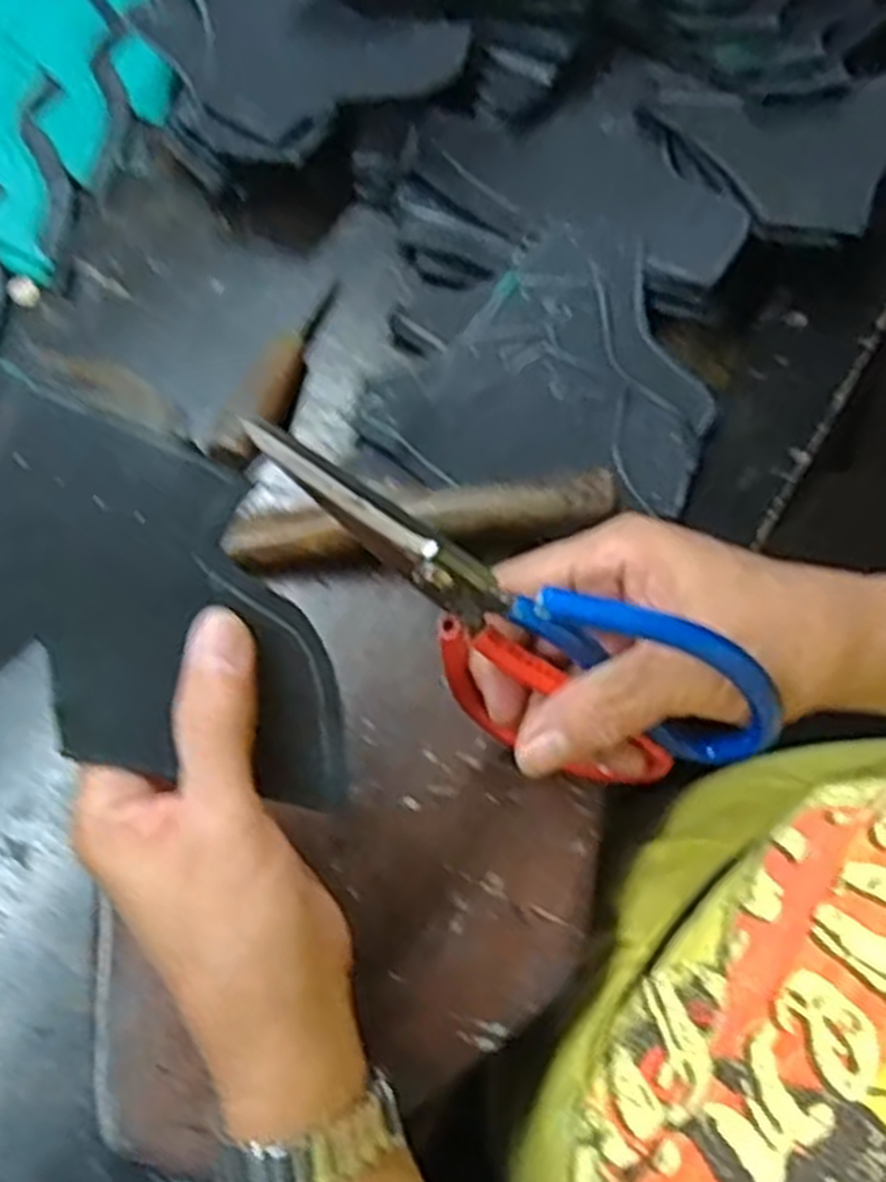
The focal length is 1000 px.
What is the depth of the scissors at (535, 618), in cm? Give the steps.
Edges: (245, 430), (780, 737)
Real span across the view ≈ 18.8 cm
Apparent span = √((780 - 245)² + (737 - 430)²) = 617 px
Depth = focal length × real span / apparent span = 1000 × 18.8 / 617 = 30.5 cm
